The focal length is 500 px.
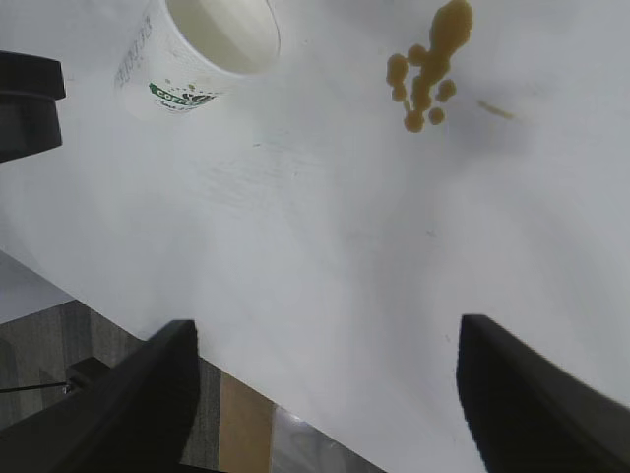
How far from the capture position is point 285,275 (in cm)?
37.8

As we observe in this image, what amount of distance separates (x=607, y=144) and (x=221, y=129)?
0.850 feet

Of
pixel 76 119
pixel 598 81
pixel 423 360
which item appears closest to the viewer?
pixel 598 81

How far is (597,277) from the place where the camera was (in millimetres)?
266

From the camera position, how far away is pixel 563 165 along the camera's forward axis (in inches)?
10.40

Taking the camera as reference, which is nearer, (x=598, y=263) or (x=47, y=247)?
(x=598, y=263)

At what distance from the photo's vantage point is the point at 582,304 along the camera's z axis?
27.2cm

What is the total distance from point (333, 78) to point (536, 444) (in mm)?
278

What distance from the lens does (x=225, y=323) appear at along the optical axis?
419 mm

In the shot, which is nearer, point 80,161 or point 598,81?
point 598,81

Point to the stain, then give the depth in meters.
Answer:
(428, 68), 0.291 meters

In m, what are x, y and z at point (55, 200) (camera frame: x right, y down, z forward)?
(-0.272, -0.026, 0.528)

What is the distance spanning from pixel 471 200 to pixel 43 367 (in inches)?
90.67

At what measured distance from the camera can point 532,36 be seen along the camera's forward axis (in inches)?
10.22

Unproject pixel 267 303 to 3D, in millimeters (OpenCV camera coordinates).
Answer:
(-40, 60, 392)

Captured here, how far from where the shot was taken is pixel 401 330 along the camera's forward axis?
0.332 metres

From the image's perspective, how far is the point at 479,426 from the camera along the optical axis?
0.356 ft

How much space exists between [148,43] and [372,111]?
0.135 meters
